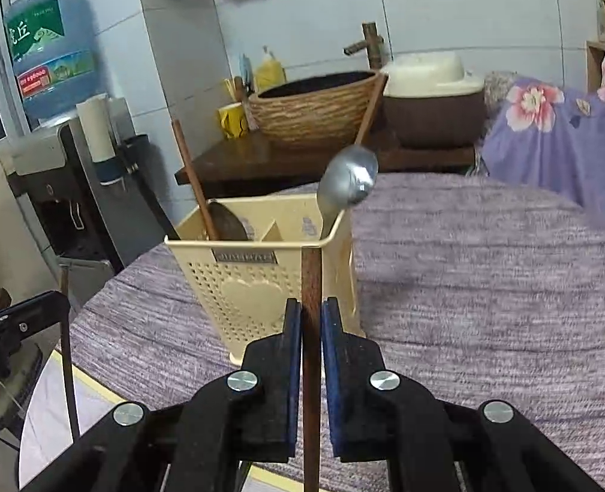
Q1. Camera-to-spot at pixel (7,127) range? No need to be exact. Don't use digits.
A1. eighty-eight centimetres

Q2. How far does the spot at pixel (2,178) lie from the point of view of this shot? No need to be exact. Don't use digits.
A2. eighty-six centimetres

Q3. What distance is the spot at pixel (9,205) from the camera at? No need to be exact. Don't use digits.
A3. eighty-nine centimetres

Q4. How far away from the viewer does the spot at pixel (228,142) sit? No need to be exact. Don't use digits.
A4. one hundred fourteen centimetres

Q5. The spot at pixel (163,107) vs the spot at pixel (149,281), which is nearer the lens?
A5. the spot at pixel (149,281)

